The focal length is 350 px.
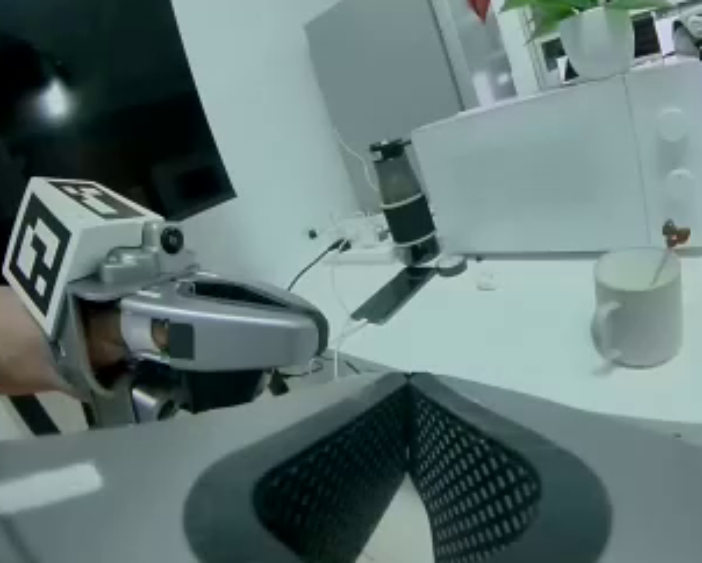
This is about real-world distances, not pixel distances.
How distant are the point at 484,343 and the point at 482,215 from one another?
239 millimetres

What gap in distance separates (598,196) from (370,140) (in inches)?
34.77

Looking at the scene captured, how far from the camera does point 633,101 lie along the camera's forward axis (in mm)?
299

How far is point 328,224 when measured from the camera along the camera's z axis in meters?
1.266

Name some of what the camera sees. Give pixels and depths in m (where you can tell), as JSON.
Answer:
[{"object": "mug", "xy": [638, 310], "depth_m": 0.244}, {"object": "spoon", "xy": [672, 245]}]

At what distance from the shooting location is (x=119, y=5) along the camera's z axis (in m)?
0.460

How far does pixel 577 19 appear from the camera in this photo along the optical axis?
11.13 inches

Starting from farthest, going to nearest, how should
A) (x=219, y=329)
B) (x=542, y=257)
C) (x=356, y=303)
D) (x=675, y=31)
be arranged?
(x=675, y=31) > (x=356, y=303) > (x=542, y=257) > (x=219, y=329)

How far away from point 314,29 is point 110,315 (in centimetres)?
123.8

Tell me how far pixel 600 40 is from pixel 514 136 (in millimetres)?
180

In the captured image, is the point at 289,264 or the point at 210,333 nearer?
the point at 210,333

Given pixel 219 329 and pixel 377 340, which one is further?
pixel 377 340

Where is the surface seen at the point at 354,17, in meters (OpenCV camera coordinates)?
(-0.017, -0.829, 0.923)

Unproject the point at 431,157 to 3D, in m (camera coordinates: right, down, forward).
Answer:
(0.136, -0.214, 0.568)

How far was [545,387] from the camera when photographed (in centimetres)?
31.9

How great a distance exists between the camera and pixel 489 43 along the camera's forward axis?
2.982 ft

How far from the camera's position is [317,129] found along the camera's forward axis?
1.189 metres

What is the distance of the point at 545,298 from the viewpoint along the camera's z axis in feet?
1.414
